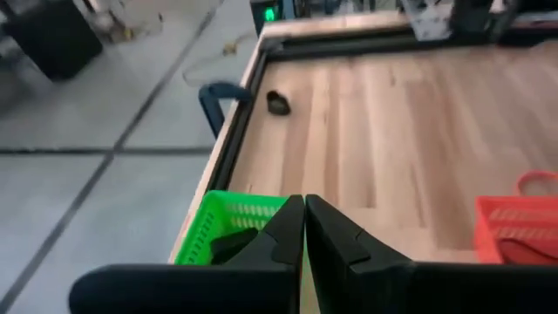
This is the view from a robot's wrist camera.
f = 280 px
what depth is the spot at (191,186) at 1.577m
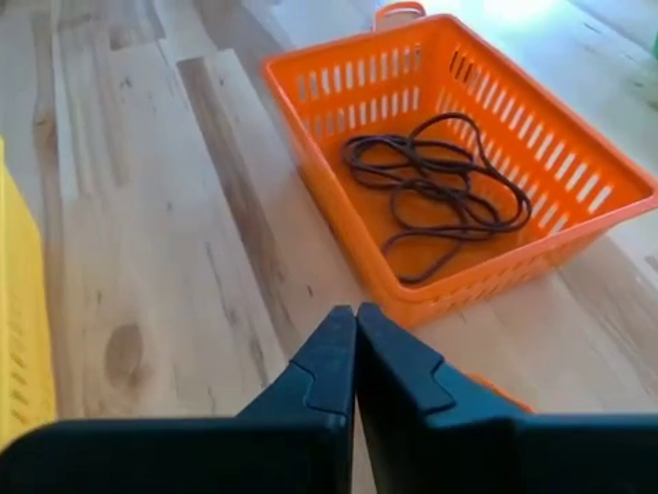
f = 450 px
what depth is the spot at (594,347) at 0.191m
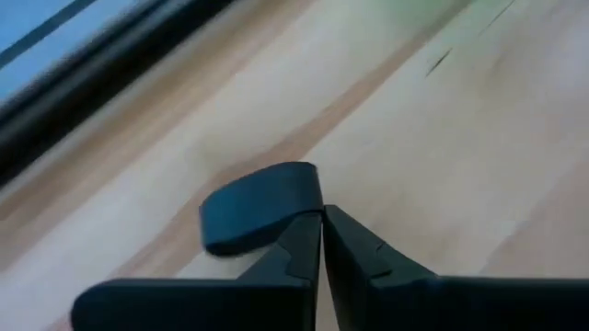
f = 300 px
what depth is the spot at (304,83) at 0.153m
